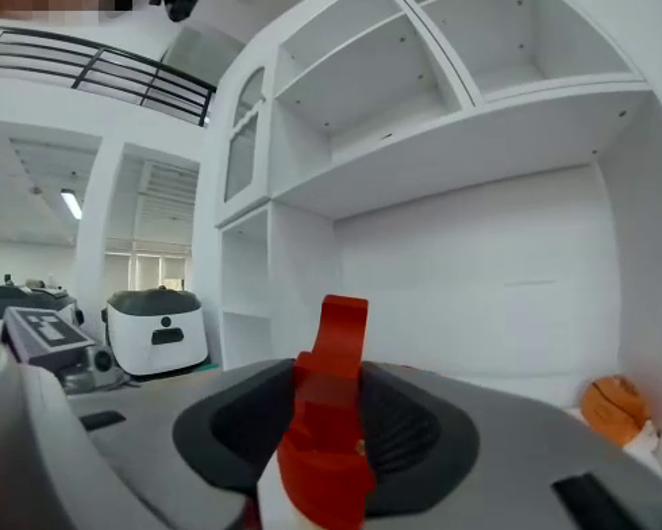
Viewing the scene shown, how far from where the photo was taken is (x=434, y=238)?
409 millimetres

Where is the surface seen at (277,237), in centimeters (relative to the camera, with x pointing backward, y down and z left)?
(-40.9, -5.7, 11.0)

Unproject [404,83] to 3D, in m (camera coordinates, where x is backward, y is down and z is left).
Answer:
(-0.386, -0.452, -0.184)

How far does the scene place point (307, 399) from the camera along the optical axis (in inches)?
4.15

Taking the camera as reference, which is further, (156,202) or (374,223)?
(156,202)

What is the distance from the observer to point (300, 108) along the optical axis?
18.54 inches

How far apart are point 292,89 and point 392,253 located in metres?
0.480

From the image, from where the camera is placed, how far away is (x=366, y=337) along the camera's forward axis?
1.656 ft

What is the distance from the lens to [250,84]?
0.529m

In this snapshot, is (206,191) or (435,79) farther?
(206,191)

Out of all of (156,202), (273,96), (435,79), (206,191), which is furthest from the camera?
(156,202)

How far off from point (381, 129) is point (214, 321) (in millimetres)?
1281

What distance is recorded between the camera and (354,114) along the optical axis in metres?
0.502

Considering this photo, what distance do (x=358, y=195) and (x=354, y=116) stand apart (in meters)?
0.310

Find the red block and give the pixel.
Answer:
[331,438]

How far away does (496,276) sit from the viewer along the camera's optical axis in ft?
1.080

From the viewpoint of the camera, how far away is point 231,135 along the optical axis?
545mm

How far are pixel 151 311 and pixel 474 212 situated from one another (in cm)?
123.0
